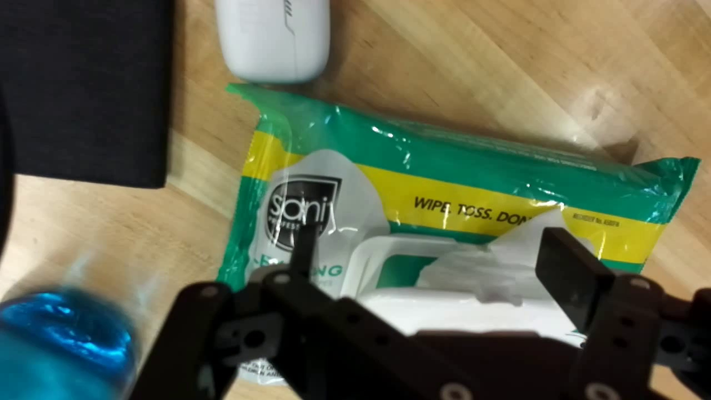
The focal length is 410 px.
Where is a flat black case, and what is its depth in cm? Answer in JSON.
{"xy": [89, 94], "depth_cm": 18.1}
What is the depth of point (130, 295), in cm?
24.2
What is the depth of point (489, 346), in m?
0.093
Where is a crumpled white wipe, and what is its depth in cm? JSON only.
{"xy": [489, 266], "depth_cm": 17.7}
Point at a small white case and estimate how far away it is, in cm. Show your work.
Location: (275, 39)
Edge pixels: (220, 42), (330, 42)
Size in the image = 330 - 220 = 110 px
Actual size ≈ 4.6 cm
Depth = focal length × actual size / size in the image = 410 × 4.6 / 110 = 17.1 cm
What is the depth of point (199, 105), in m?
0.203
